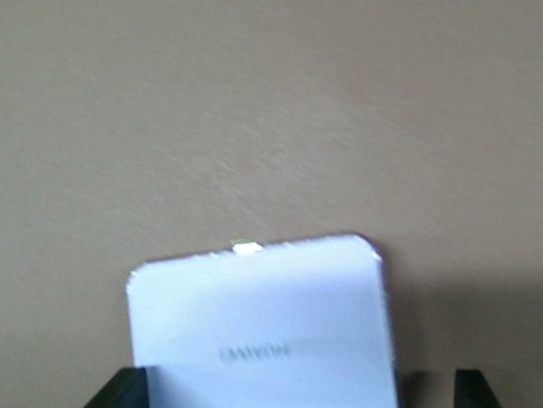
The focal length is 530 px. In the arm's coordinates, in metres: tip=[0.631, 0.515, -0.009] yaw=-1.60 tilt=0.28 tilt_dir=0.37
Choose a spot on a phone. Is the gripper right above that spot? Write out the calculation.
Phone: pixel (263, 344)
Going straight down, the gripper lands at: (306, 382)
Error right in the image ≈ -0.008 m
Error up in the image ≈ 0.014 m
Image right, in the arm's axes = (cos(yaw), sin(yaw)) = (cos(-1.60), sin(-1.60)) = (-0.029, -1.000)
Image up, in the arm's axes = (-sin(yaw), cos(yaw)) = (1.000, -0.029)
Move = error right × image right + error up × image up = -0.008 × (-0.029, -1.000) + 0.014 × (1.000, -0.029) = (0.014, 0.008) m
Goal = tip + move = (0.631, 0.515) + (0.014, 0.008) = (0.645, 0.523) m
Distance to move = √(0.014² + 0.008²) = 0.016 m
Lined up (within 0.02 m)? 0.016 < 0.02, so yes
